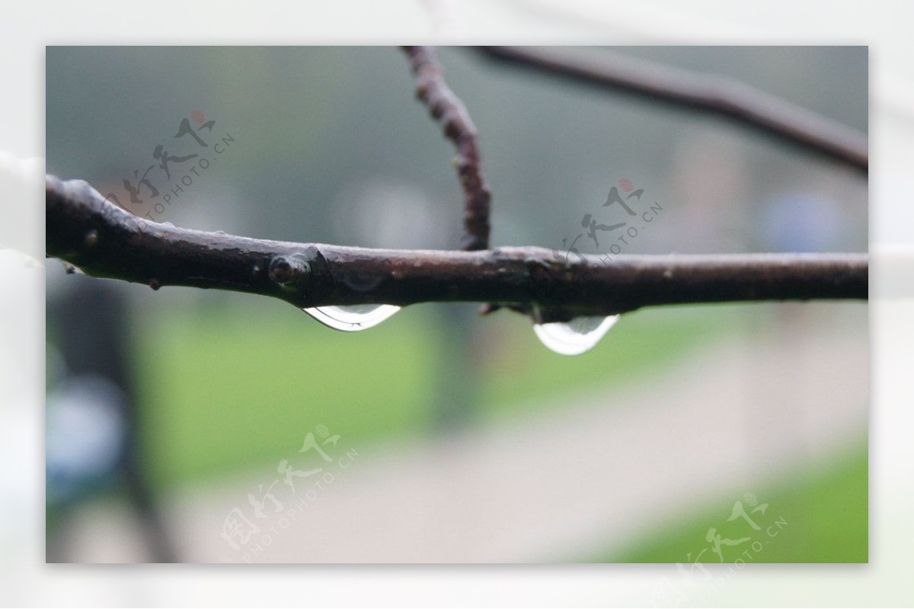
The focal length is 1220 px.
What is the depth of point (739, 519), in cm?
12.6
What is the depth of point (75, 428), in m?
0.126
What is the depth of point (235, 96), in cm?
12.3
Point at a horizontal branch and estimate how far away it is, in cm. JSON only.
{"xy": [423, 273], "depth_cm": 8.9}
